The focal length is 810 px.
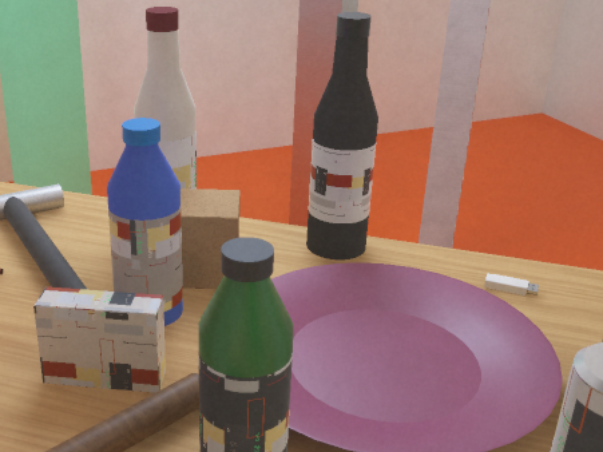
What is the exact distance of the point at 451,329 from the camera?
2.280 feet

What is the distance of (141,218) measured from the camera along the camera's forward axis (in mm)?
630

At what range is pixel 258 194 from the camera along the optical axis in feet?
9.685

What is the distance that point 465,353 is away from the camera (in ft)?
2.185

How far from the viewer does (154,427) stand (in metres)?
0.545

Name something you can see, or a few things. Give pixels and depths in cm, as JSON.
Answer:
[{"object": "box", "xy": [100, 339], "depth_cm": 58.0}, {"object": "bottle", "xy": [344, 147], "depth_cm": 75.3}]

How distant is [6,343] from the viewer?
64.5 centimetres
